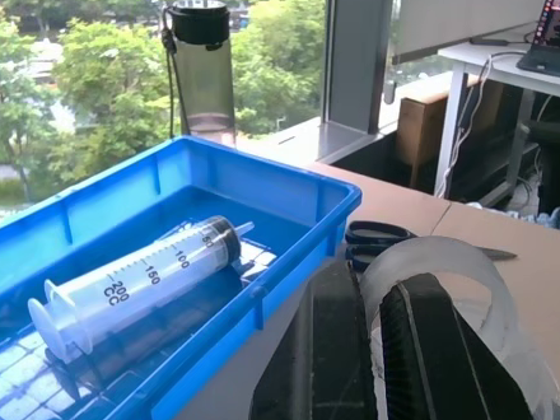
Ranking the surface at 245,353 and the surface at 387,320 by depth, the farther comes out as the surface at 245,353.
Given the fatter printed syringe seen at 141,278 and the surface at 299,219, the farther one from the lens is the surface at 299,219.
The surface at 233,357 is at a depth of 37.0cm.
